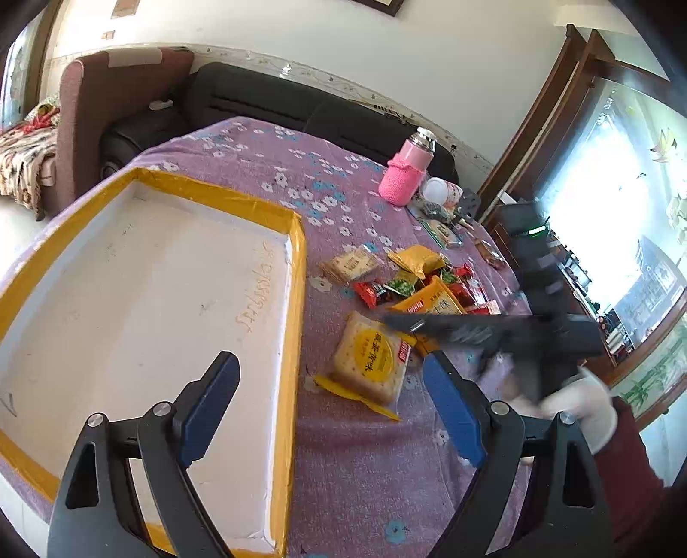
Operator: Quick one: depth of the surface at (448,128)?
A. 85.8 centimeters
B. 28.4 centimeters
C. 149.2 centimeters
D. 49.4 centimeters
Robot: C
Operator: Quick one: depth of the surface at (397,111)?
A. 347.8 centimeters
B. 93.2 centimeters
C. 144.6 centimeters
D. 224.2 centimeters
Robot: C
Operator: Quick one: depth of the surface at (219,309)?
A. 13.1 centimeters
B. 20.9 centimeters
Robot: B
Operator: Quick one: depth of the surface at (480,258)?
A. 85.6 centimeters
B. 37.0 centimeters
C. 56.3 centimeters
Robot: C
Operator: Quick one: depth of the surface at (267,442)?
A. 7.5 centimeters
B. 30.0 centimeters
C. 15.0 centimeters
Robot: C
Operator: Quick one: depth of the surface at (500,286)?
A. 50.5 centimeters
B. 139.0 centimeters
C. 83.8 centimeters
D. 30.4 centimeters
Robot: A
